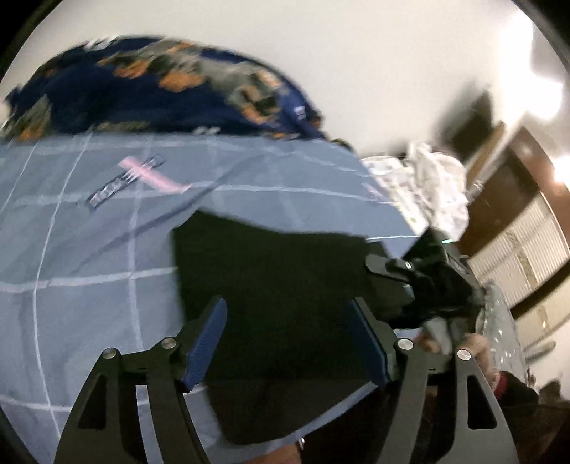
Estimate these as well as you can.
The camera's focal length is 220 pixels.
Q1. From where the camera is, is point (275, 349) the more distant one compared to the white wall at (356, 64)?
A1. no

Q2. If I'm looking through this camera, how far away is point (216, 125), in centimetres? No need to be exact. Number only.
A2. 37

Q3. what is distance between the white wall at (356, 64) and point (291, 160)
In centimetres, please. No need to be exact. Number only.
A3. 48

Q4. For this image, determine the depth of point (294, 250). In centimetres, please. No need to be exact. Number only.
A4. 29

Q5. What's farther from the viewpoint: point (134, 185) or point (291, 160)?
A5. point (291, 160)

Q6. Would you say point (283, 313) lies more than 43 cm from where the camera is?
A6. no

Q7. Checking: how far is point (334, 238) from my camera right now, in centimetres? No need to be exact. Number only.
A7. 35

